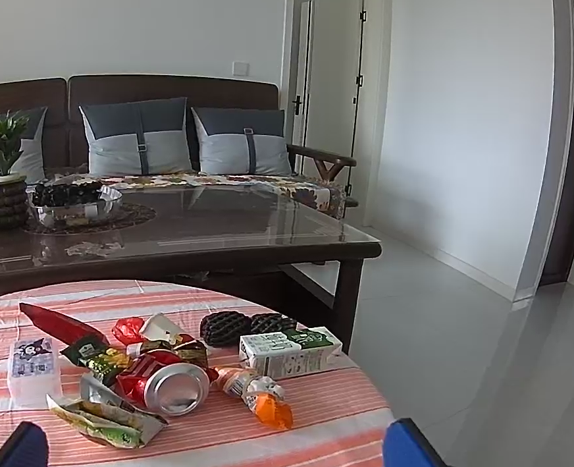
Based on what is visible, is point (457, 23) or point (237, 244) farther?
point (457, 23)

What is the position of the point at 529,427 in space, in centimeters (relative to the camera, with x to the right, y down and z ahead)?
(87.5, 59.4, 109.8)

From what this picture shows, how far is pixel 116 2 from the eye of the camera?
1993mm

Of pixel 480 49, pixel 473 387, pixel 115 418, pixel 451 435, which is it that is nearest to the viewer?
pixel 115 418

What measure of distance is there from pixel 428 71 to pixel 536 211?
125.4cm

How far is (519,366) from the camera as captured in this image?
150.1 centimetres

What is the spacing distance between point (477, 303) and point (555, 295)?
104.9 cm

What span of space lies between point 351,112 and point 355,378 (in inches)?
124.34

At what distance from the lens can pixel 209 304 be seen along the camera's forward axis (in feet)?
2.055

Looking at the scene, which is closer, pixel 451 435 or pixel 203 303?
pixel 203 303

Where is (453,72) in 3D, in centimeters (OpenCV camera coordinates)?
(118.9, -116.3, 251.6)

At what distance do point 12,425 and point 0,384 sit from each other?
0.249 feet

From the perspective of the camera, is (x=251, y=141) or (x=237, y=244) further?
(x=251, y=141)

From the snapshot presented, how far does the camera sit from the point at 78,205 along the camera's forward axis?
0.824m

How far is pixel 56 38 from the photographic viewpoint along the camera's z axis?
187.3cm

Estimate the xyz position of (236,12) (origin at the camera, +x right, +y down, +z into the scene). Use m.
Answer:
(-0.256, -1.473, 2.382)

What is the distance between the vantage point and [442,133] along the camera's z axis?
2692 mm

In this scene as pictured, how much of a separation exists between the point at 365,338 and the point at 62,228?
1179 mm

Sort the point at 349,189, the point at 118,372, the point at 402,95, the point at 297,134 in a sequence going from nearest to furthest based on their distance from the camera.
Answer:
the point at 118,372 < the point at 402,95 < the point at 349,189 < the point at 297,134

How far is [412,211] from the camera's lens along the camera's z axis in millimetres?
2990

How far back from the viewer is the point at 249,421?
1.244 ft

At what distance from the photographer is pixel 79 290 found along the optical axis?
608 mm

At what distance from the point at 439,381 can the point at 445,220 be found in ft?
5.404
